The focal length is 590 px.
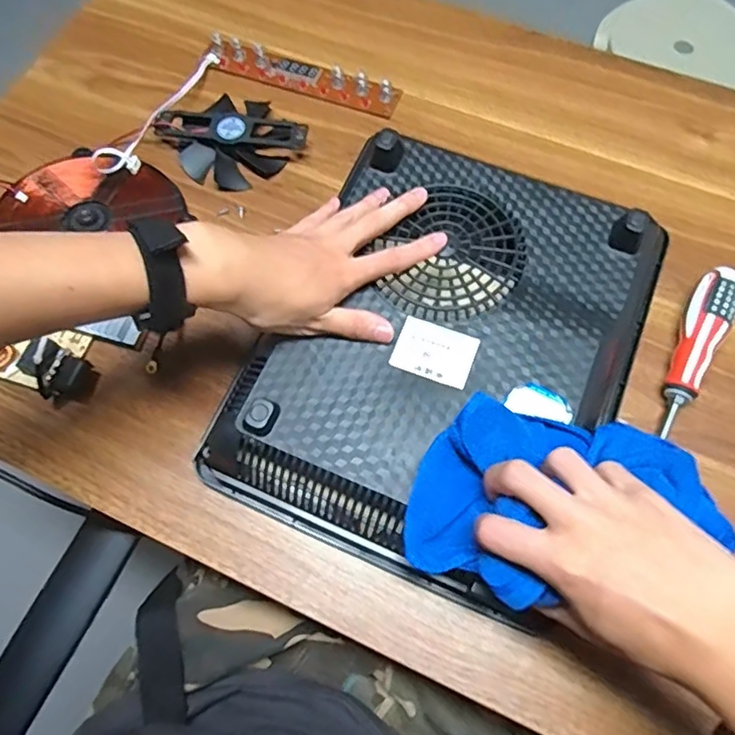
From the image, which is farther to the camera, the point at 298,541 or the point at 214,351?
the point at 214,351

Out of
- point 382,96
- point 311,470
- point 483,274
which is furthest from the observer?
point 382,96

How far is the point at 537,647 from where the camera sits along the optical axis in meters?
0.399

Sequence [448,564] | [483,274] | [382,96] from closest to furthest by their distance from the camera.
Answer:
[448,564] → [483,274] → [382,96]

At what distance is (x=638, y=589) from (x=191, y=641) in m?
0.380

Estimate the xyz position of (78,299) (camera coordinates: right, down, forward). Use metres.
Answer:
(-0.154, -0.036, 0.314)

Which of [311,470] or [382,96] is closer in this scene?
[311,470]

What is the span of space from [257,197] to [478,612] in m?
0.394

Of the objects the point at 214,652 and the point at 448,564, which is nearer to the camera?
the point at 448,564

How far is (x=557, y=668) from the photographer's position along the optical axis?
39.4 centimetres

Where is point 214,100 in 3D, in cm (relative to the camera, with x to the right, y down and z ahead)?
(-15.4, -26.8, 59.3)

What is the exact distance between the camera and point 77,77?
22.95 inches

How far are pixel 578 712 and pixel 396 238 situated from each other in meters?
0.351

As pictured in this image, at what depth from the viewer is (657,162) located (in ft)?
1.797

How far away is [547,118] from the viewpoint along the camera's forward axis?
57.5 cm

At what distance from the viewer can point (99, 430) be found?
0.461 m

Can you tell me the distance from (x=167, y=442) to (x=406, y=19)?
1.616 feet

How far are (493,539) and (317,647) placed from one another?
266 millimetres

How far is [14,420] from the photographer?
0.466 metres

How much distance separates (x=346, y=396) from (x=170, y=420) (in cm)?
15.0

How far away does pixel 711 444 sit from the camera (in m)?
0.443

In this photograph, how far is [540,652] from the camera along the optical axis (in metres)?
0.398

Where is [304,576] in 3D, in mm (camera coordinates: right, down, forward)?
(-45, 148, 418)
